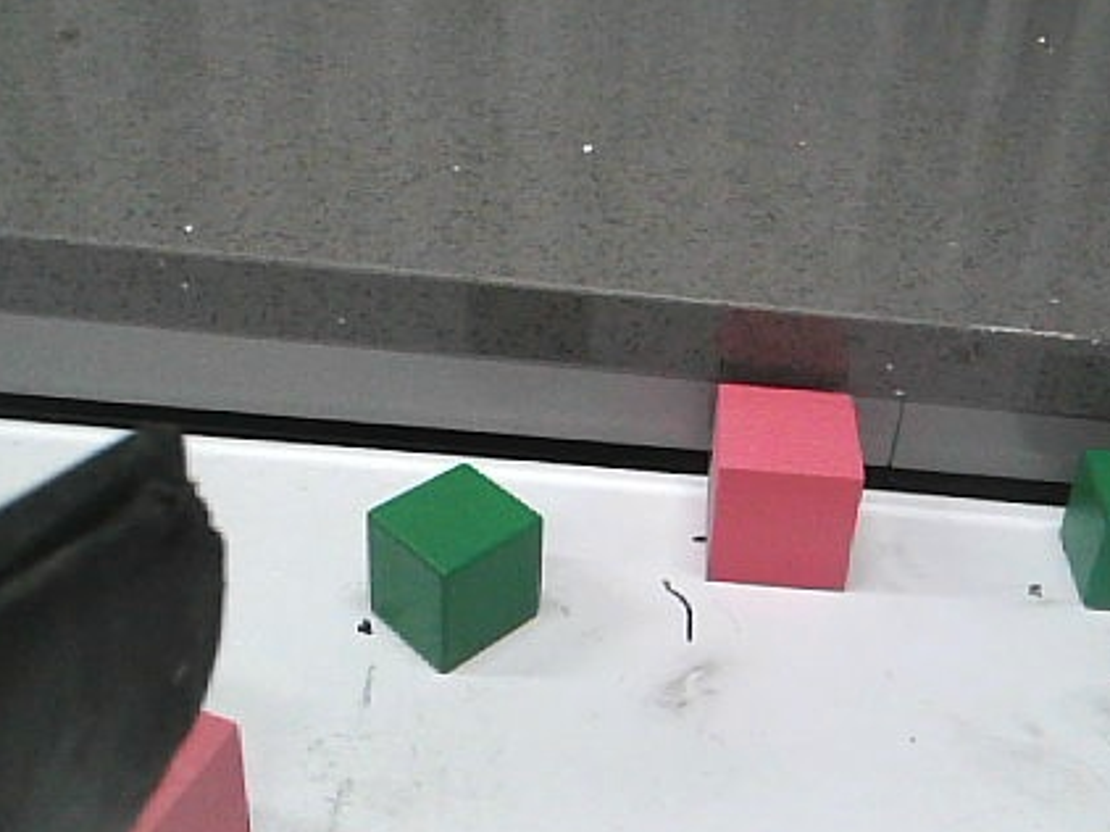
How wide must the gripper open to fit around the green cube at (453, 543)? Report lengths in centimeters.
~7.4cm.
What's the pink cube at (787, 480)'s width? Report lengths in centimeters.
~6.1cm.
Let me know the depth of the pink cube at (787, 480). Report lengths in centimeters.
~51.6cm.
